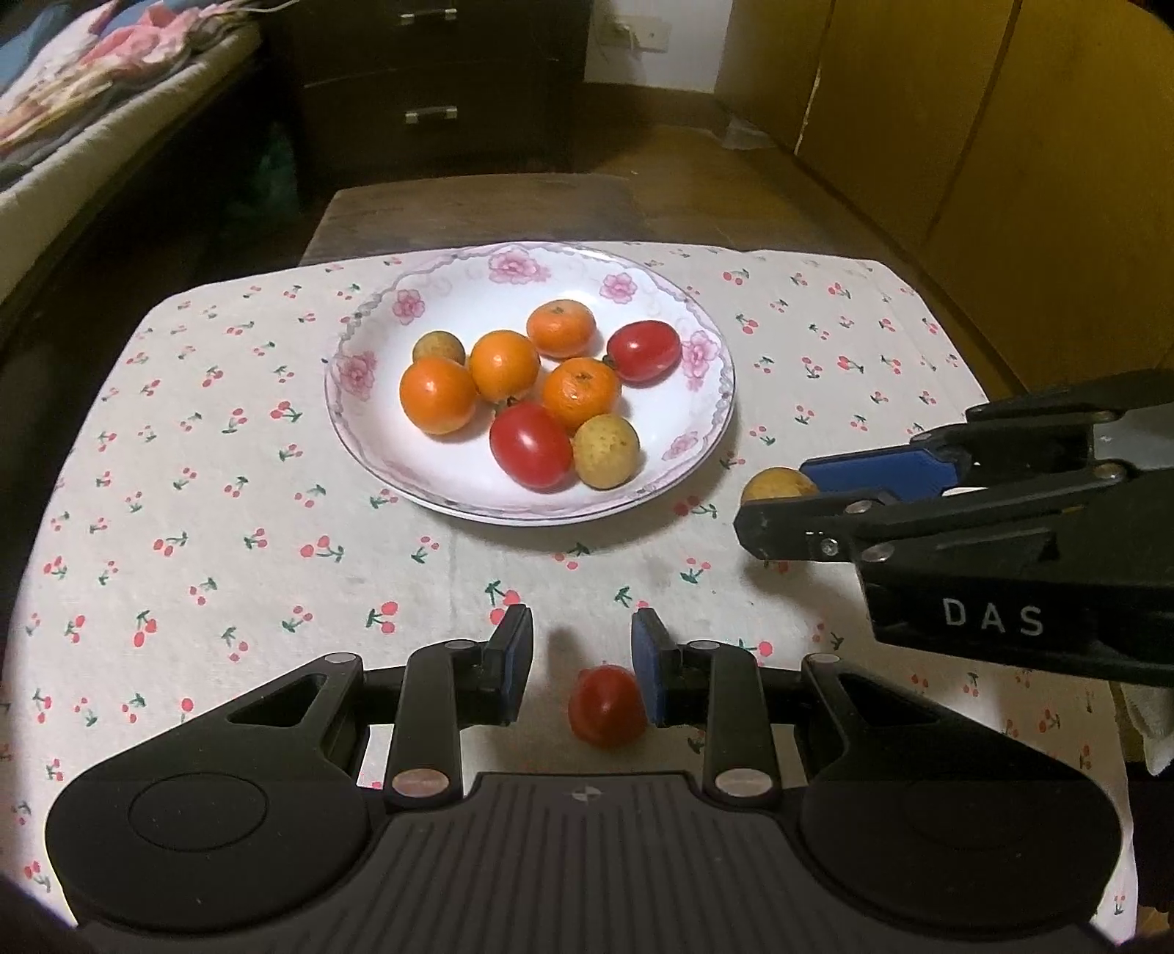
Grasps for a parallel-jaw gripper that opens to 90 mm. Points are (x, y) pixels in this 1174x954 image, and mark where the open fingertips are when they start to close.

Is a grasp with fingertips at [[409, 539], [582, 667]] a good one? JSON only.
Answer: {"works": false, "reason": "finger_hits_object"}

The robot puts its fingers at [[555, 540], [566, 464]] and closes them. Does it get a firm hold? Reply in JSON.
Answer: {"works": false, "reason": "too_narrow"}

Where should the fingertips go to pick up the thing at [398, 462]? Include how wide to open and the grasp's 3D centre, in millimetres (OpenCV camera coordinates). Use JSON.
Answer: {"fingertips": [[591, 363], [737, 442]], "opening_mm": 84, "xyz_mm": [38, -47, 267]}

